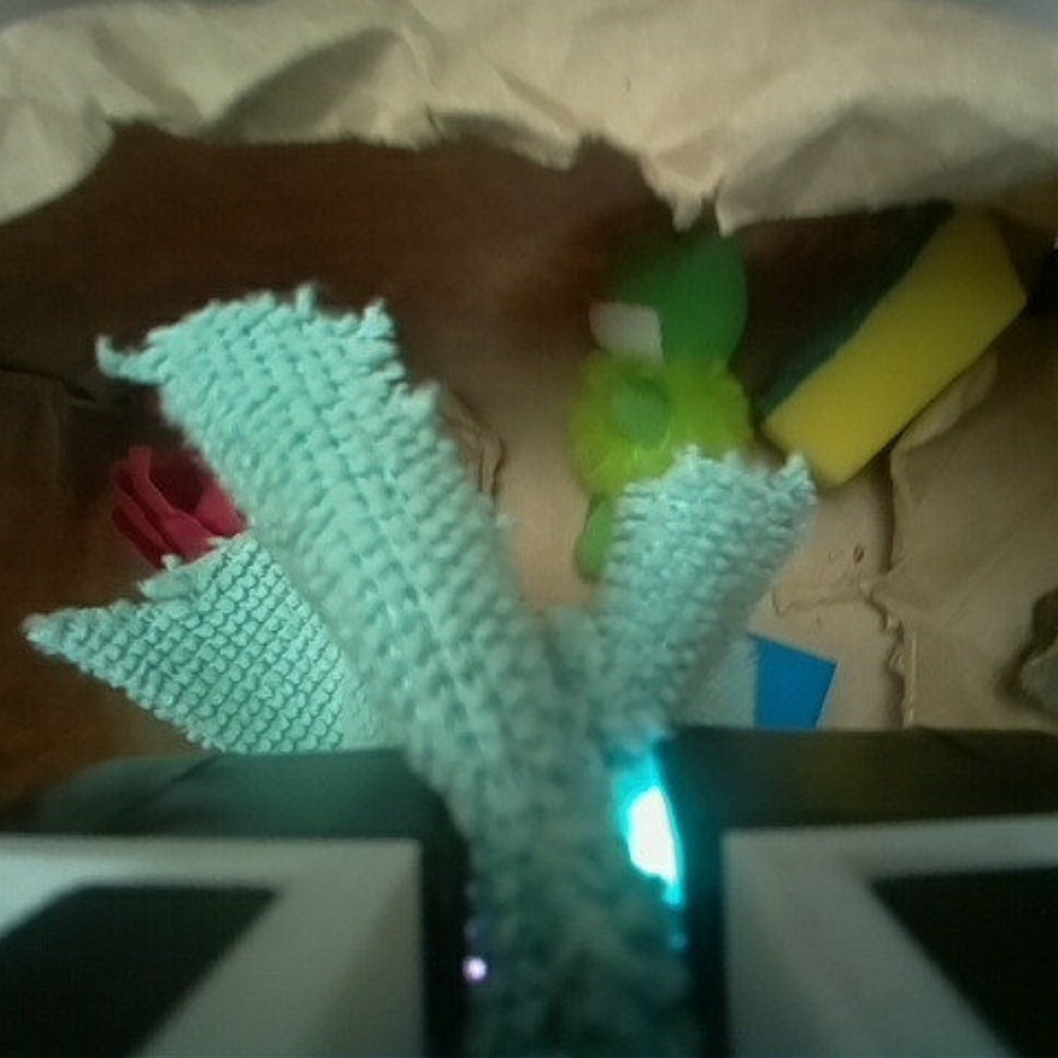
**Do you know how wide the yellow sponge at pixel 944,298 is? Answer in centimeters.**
I'd estimate 2.7 cm.

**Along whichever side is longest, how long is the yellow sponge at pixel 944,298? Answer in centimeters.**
Around 6.2 cm long.

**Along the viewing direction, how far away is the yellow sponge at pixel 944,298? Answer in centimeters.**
About 14.9 cm.

